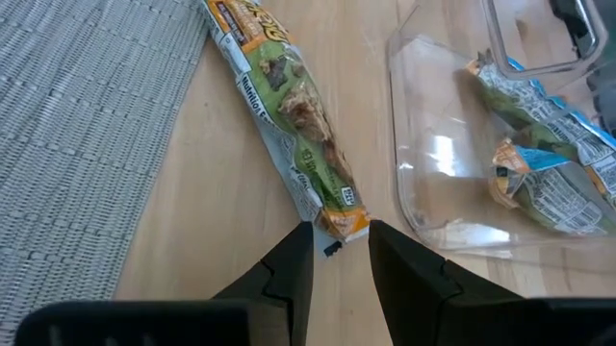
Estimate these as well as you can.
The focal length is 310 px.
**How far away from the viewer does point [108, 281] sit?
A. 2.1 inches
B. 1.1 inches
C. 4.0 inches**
C. 4.0 inches

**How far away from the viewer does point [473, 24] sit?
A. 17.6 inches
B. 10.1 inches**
B. 10.1 inches

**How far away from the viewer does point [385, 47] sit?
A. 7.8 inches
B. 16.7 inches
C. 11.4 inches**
A. 7.8 inches

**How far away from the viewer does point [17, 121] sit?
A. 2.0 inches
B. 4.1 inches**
B. 4.1 inches

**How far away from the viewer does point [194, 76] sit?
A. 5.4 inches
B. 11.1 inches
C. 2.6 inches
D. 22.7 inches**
A. 5.4 inches

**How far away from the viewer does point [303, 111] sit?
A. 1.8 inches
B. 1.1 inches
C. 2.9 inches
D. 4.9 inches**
D. 4.9 inches

